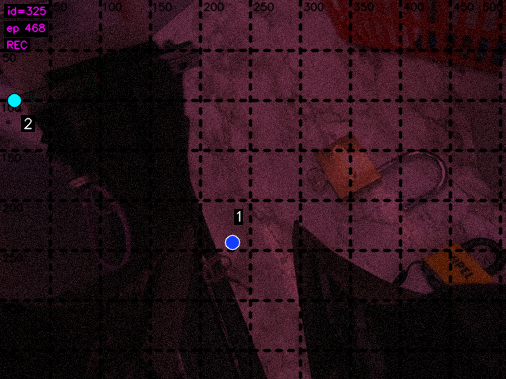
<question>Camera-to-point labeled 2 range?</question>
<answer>13.6 inches</answer>
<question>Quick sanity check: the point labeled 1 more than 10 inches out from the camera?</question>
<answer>yes</answer>
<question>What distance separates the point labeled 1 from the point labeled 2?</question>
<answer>11.8 inches</answer>
